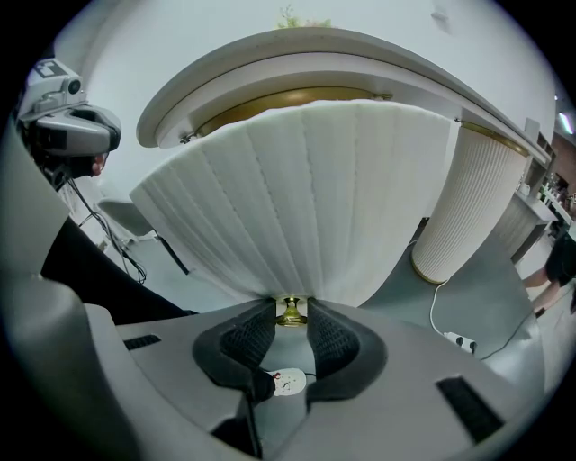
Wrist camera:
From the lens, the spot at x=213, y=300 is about 0.754 m away.
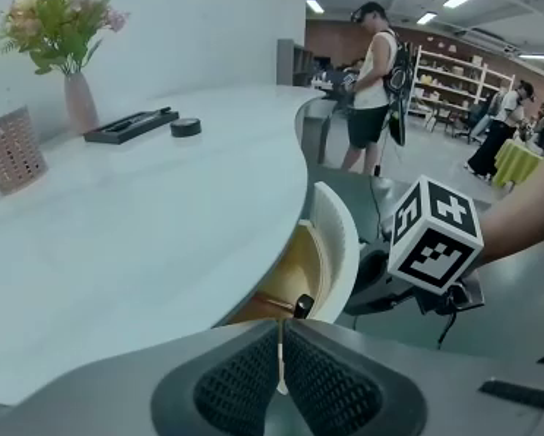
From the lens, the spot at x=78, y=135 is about 0.361 m away.
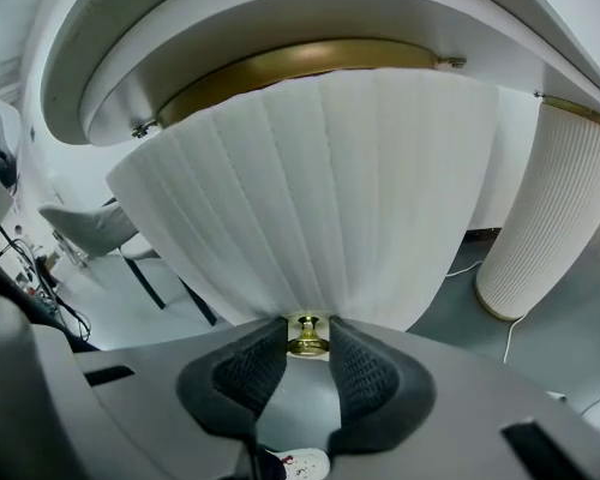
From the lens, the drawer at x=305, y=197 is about 0.076 m away.
